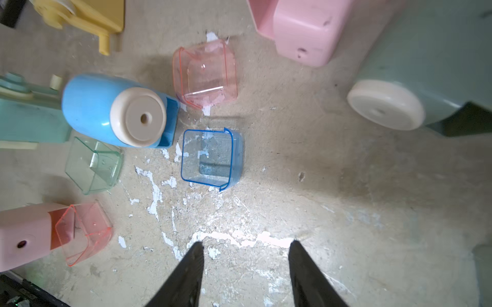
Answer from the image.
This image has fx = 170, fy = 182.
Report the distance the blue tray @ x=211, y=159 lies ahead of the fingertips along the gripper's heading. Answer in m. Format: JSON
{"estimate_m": 0.112}
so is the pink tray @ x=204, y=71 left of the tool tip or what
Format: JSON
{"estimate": true}
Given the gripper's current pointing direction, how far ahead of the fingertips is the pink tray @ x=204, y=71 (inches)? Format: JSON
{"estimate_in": 6.1}
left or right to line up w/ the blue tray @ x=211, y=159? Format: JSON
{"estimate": "left"}
